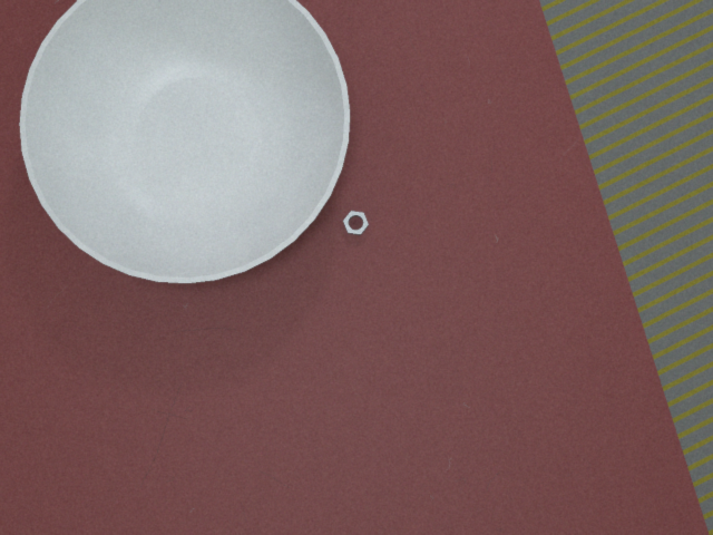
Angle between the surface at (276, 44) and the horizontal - 49°
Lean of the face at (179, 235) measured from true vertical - 52°
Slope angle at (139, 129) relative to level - 1°
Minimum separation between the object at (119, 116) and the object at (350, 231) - 3.0cm
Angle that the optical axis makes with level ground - 84°
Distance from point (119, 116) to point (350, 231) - 15.3cm
